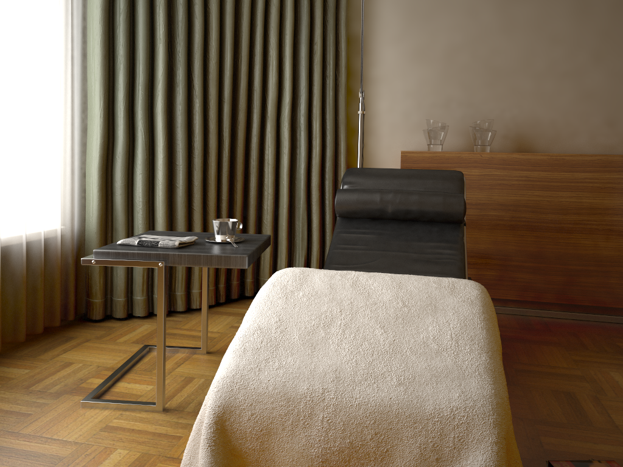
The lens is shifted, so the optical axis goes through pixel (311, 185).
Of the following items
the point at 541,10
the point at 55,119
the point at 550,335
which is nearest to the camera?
the point at 55,119

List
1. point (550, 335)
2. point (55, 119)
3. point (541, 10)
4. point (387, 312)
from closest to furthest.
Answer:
point (387, 312) → point (55, 119) → point (550, 335) → point (541, 10)

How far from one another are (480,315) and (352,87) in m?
2.49

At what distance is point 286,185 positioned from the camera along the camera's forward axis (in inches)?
125

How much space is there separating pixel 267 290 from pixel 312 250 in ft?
6.11

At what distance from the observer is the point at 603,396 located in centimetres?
194

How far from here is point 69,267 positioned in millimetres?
2552

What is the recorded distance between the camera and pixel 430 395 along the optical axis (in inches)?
41.9

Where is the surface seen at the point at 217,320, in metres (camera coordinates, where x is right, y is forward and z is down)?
(-0.48, 2.75, 0.69)

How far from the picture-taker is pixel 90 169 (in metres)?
2.63

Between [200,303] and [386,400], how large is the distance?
6.51 feet

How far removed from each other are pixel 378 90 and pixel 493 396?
106 inches

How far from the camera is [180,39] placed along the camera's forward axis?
277cm

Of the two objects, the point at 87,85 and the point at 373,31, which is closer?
the point at 87,85

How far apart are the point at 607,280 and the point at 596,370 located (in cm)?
83

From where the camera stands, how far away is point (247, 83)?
3039 mm

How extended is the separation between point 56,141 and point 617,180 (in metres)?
2.80

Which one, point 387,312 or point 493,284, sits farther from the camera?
point 493,284

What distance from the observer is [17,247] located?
224 cm

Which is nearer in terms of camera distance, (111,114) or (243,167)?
(111,114)

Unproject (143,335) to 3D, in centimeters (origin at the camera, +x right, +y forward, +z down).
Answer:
(-78, 249, 70)

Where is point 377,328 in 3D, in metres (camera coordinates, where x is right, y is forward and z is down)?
(0.15, 1.25, 0.33)

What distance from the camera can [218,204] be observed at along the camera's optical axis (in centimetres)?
302
